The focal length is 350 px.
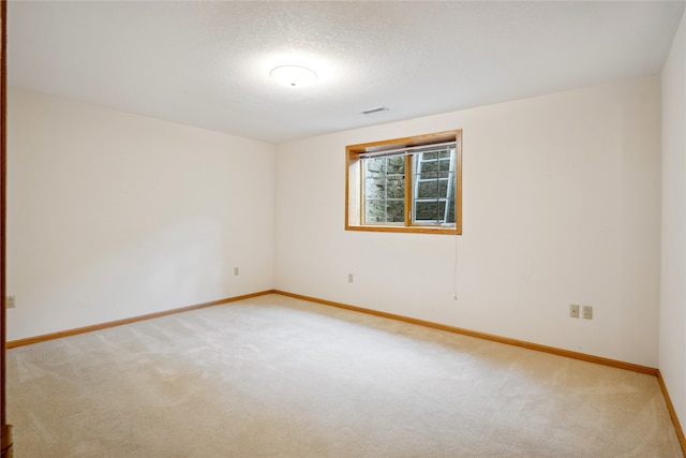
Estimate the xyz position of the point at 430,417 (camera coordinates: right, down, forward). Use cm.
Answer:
(51, 111, 207)

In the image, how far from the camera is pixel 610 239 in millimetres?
2859

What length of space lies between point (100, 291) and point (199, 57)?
2701 mm

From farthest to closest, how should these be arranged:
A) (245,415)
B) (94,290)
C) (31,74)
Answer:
(94,290) → (31,74) → (245,415)

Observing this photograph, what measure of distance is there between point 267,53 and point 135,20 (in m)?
0.78

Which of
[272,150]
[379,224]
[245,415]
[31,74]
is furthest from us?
[272,150]

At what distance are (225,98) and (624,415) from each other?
12.7 ft

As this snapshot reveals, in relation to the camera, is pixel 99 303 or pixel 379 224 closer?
pixel 99 303

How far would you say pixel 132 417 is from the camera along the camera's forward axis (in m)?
2.03

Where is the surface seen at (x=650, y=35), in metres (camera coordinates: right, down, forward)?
(1.87, -1.18, 2.15)

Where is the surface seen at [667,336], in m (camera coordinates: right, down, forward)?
(2.17, 0.72, 2.36)

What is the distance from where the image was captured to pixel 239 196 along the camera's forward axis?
5078mm

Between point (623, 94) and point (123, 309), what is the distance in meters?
5.15

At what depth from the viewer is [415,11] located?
193 centimetres

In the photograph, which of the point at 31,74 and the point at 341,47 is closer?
the point at 341,47

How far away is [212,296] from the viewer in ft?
15.6

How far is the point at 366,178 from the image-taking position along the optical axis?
4746mm

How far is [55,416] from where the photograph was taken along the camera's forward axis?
79.8 inches

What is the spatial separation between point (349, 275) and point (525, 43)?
3151 mm

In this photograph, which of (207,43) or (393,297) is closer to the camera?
(207,43)

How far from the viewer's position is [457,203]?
12.1 feet

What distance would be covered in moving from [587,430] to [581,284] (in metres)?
1.39

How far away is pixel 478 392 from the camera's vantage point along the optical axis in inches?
94.0
